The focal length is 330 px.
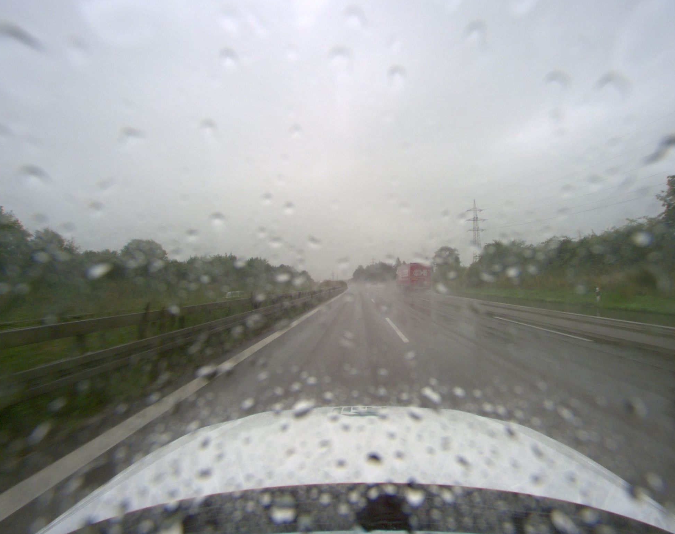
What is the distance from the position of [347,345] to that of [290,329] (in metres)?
3.80

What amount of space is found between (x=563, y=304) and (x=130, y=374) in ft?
80.4

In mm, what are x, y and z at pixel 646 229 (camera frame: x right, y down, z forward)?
(22602, -2673, 23360)

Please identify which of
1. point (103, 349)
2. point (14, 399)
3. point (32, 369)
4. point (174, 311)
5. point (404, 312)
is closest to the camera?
point (14, 399)

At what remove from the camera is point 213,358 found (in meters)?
7.37

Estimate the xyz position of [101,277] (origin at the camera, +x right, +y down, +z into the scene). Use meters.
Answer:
(-27.03, 1.31, 40.08)

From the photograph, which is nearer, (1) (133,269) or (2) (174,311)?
(2) (174,311)

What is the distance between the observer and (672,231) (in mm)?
21012

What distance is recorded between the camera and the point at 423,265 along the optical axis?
42.0 m

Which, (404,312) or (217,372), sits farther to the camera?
(404,312)

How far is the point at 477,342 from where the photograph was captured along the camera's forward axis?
7952 millimetres

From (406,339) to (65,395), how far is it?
7.00m

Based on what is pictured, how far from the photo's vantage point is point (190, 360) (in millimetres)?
6522

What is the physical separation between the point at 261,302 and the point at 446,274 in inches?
1281

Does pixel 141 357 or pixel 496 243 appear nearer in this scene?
pixel 141 357

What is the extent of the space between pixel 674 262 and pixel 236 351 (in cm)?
2656

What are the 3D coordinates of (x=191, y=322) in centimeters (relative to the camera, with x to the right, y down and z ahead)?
(-334, 128, 783)

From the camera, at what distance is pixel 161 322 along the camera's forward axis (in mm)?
6699

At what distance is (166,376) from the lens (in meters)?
5.61

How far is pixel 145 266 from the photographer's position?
162ft

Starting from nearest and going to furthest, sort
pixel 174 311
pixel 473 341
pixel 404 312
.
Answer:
pixel 174 311, pixel 473 341, pixel 404 312

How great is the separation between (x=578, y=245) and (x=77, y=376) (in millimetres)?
36150

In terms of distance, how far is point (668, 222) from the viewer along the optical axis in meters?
20.5
